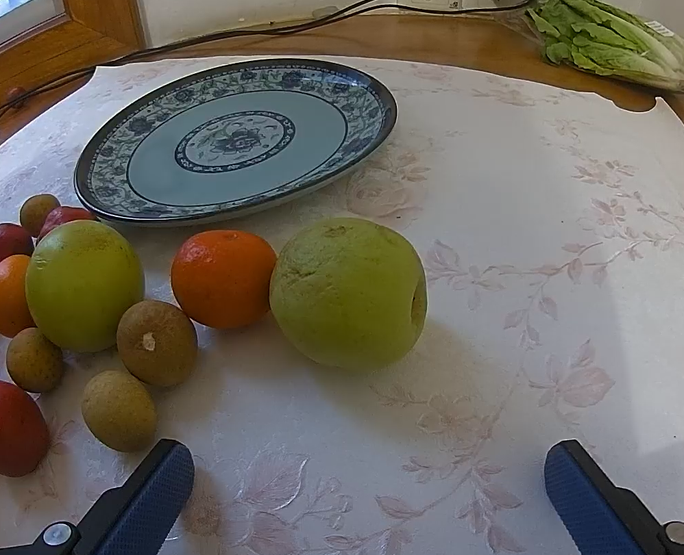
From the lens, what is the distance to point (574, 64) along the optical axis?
1.169ft

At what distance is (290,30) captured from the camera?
0.428 meters

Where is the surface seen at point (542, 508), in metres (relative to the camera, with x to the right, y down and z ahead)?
(0.056, 0.063, 0.095)

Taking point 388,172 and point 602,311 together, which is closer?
point 602,311

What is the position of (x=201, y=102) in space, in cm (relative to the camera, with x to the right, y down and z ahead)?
(-9.6, -12.1, 26.0)

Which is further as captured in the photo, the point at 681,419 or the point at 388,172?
the point at 388,172

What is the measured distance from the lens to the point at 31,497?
99 mm

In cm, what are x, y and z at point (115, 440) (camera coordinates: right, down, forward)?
(-6.5, 4.4, 10.1)

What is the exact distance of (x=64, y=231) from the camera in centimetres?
11.9

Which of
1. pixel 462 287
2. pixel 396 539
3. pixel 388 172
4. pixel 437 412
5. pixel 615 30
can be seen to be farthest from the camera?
pixel 615 30

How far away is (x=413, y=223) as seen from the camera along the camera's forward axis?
6.91 inches

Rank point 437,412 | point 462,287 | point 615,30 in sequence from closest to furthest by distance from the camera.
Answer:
point 437,412 < point 462,287 < point 615,30

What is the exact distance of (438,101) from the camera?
0.259 metres

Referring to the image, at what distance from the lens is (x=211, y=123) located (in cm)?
24.1

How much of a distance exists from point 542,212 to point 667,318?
0.075 meters

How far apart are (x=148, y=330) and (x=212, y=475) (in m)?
0.046

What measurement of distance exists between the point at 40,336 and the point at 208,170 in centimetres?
11.9

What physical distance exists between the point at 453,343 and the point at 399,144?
128 mm

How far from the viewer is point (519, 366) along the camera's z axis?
12.7cm

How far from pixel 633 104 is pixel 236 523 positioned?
1.435 feet

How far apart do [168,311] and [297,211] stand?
0.082 m

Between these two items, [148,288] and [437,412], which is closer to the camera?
[437,412]

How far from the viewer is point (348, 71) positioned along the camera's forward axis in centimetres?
24.7
